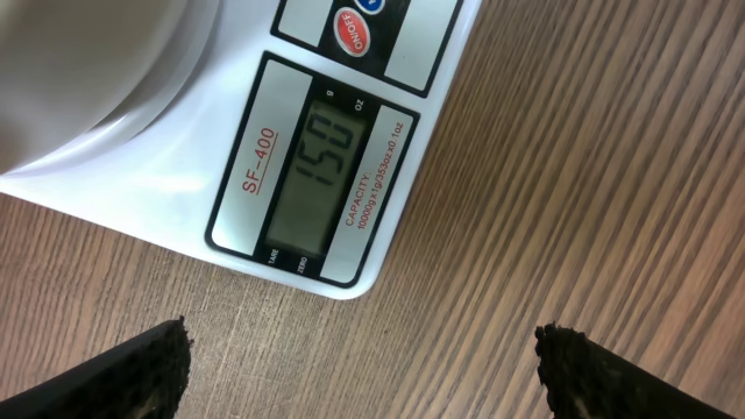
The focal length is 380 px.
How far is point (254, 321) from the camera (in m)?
0.156
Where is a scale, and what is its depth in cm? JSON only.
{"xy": [260, 180], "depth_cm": 12.7}
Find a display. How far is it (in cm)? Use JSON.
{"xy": [314, 190], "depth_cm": 13.1}
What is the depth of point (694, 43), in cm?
14.8
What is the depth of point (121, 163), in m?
0.121
